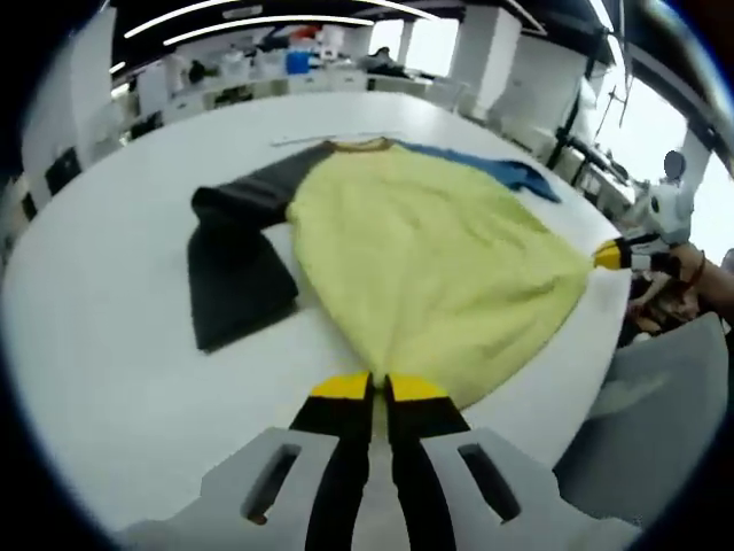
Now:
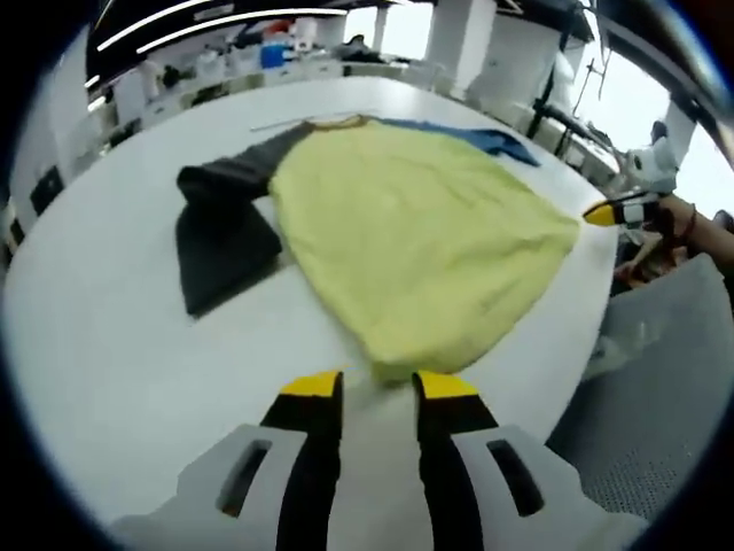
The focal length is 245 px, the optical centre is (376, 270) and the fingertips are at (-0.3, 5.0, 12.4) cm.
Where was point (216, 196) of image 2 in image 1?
[231, 221]
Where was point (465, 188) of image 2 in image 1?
[483, 225]
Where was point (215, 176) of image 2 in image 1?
[230, 199]
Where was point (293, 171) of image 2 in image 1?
[312, 196]
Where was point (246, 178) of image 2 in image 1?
[262, 202]
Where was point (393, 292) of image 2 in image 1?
[407, 327]
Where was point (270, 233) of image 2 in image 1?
[285, 274]
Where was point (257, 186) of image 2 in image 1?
[274, 212]
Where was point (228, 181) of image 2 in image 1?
[244, 206]
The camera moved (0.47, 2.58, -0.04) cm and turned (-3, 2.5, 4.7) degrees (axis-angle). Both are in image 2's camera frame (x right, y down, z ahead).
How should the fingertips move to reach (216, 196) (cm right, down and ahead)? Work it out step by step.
Same point in image 1: (231, 221)
Lens distortion: too large to triangulate
Depth ≈ 18.2 cm
Right of the camera ≈ -14.7 cm
Down from the camera ≈ -6.8 cm
Offset = (right, down, depth) − fingertips = (-14.7, -6.8, 18.2) − (-0.3, 5.0, 12.4) = (-14.4, -11.8, 5.8) cm
Between the fingers? no
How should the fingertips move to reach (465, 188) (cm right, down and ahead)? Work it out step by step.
Same point in image 1: (483, 225)
Lens distortion: too large to triangulate
Depth ≈ 27.5 cm
Right of the camera ≈ 10.9 cm
Down from the camera ≈ -10.1 cm
Offset = (right, down, depth) − fingertips = (10.9, -10.1, 27.5) − (-0.3, 5.0, 12.4) = (11.2, -15.1, 15.1) cm
Between the fingers? no
